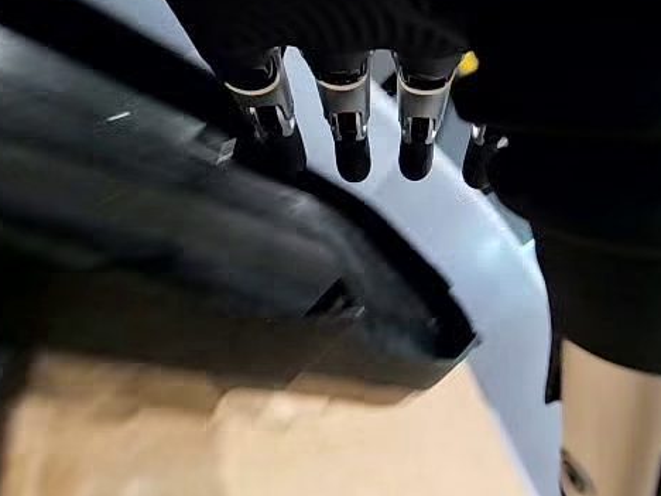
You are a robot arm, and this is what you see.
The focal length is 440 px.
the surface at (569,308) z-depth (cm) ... 6.4
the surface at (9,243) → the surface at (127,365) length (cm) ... 7.8
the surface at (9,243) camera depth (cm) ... 16.1
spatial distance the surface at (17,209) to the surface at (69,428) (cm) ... 9.1
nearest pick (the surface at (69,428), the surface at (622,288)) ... surface at (622,288)
